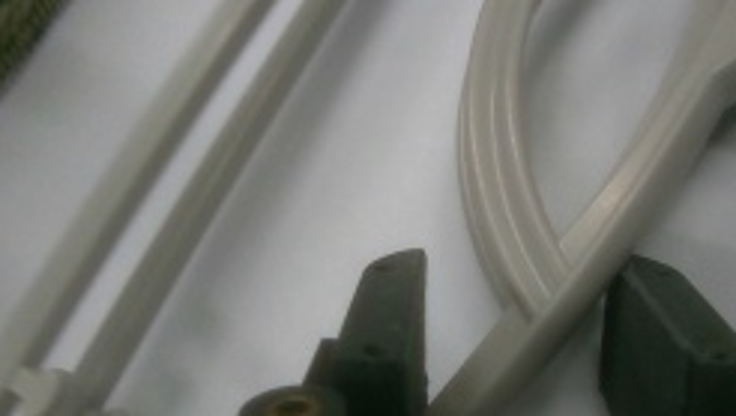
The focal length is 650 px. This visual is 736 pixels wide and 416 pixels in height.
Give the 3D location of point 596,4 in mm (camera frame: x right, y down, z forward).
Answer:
(52, -46, 146)

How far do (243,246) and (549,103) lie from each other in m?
0.081

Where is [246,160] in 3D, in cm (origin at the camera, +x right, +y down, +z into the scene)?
(-3.0, -1.2, 17.2)

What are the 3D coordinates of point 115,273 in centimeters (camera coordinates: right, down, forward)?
(-6.7, 1.8, 18.5)

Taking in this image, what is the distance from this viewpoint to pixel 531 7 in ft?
0.441

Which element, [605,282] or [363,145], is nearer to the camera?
[605,282]

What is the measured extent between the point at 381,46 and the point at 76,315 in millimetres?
109

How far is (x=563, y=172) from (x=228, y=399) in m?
0.090

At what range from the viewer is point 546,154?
136mm

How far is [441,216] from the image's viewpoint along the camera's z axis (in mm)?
142

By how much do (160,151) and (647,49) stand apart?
0.117 metres

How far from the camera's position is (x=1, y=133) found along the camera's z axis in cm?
24.1

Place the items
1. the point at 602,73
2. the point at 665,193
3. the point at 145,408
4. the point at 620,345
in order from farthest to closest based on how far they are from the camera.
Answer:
the point at 145,408 → the point at 602,73 → the point at 665,193 → the point at 620,345

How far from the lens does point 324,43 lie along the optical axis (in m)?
0.183

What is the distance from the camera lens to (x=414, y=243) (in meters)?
0.143

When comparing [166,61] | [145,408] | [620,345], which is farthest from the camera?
[166,61]

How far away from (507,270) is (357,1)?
0.329ft

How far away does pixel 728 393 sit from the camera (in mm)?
63

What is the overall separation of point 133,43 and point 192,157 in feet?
0.198

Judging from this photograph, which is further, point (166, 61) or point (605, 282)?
point (166, 61)

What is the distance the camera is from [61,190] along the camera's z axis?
21.2cm

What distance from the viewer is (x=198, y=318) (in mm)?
164

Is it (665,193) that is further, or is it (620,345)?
(665,193)
